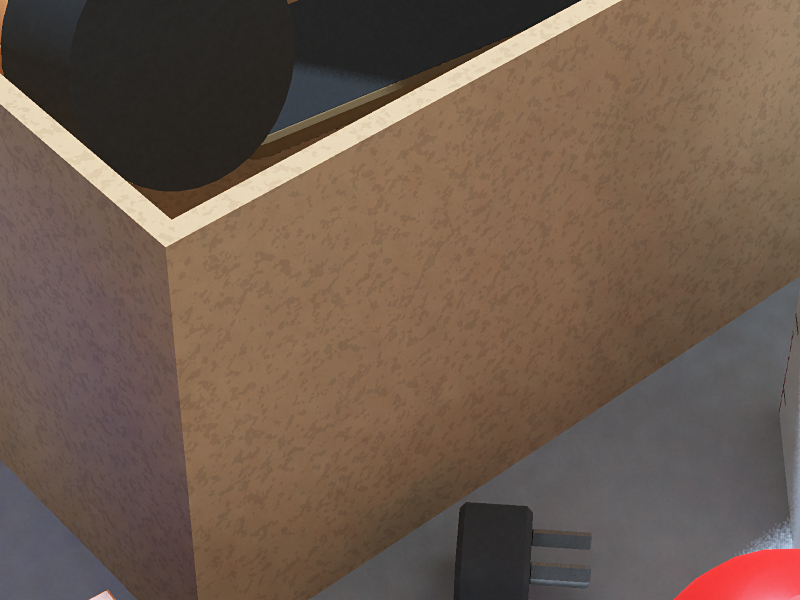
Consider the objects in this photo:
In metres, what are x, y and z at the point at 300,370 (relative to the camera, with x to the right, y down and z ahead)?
(-0.027, 0.019, 0.613)

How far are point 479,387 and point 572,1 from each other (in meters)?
0.15

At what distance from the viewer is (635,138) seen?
2.178 ft

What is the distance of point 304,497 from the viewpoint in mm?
649

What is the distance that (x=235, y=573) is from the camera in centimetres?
64.6

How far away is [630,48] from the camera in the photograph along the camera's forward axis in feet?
2.09

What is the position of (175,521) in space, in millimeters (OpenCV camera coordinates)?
(-63, 62, 626)

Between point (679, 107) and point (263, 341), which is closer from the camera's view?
point (263, 341)

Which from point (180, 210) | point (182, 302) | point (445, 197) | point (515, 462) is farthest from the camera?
point (180, 210)

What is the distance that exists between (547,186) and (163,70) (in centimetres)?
11.5

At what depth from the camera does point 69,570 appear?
0.69 meters

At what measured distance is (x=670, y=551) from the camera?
69.7cm

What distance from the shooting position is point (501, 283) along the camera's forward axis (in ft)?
2.16

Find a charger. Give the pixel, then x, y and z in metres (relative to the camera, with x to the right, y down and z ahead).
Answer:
(507, 554), at (0.032, 0.075, 0.659)

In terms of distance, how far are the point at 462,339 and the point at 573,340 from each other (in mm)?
57

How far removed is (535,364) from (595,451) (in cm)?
4.7

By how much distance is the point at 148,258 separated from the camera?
0.56 metres

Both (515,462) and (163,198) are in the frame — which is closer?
(515,462)
